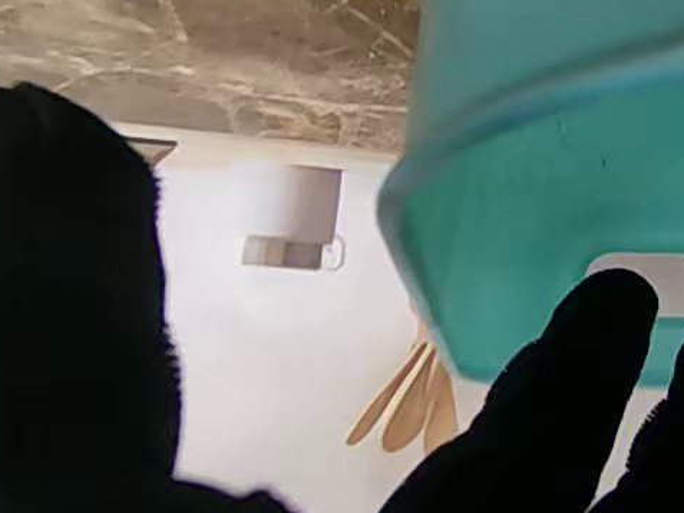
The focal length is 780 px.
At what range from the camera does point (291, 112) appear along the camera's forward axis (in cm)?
44.9

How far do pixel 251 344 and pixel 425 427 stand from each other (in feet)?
0.40

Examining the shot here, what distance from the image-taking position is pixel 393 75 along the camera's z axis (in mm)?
385

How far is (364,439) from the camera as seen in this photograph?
522mm

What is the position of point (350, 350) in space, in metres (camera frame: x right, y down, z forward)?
(0.009, 0.060, 0.537)

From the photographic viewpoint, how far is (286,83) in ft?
1.35

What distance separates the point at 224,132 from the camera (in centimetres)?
49.6

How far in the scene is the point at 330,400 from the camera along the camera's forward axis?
1.737 ft

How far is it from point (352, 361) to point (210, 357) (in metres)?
0.09

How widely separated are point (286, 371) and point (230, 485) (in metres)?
0.07

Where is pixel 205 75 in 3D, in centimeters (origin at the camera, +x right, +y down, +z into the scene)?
(-6.4, -9.1, 41.6)

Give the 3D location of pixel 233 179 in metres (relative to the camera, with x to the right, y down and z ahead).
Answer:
(-0.069, -0.053, 0.567)

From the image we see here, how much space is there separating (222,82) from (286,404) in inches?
8.38

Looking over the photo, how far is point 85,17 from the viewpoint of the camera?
37.5 centimetres

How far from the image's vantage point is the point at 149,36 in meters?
0.38

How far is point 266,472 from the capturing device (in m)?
0.52
